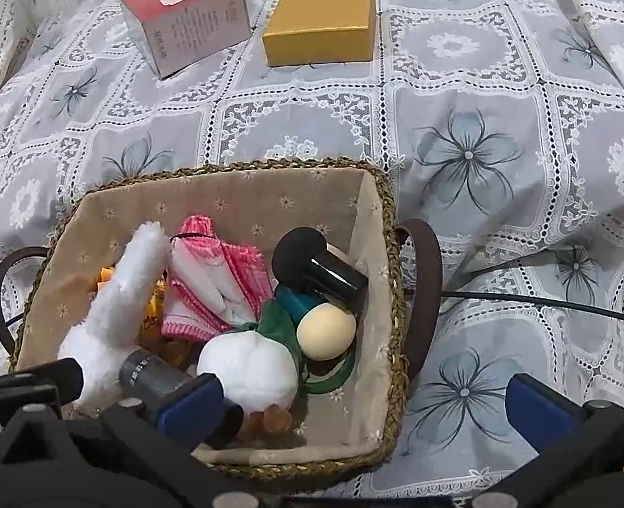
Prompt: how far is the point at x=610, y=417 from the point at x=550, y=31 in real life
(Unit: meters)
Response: about 0.35 m

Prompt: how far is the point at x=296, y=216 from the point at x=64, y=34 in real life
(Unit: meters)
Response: about 0.45 m

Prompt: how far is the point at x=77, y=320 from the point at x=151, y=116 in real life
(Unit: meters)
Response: about 0.16 m

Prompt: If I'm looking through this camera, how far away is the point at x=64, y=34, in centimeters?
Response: about 47 cm

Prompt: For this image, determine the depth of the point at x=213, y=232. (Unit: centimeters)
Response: about 30 cm

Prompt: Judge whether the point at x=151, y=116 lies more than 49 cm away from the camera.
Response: no

